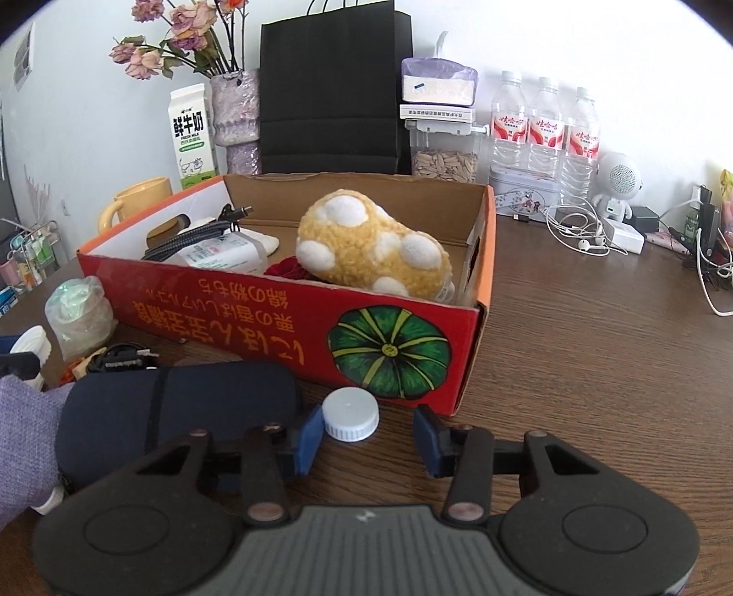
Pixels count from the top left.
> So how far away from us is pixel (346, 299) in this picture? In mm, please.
145 mm.
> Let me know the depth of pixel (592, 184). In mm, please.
437 mm.
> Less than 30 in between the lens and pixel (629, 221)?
Yes.
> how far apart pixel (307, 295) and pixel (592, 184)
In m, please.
0.541 m.
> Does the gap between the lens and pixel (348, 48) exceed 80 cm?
No.
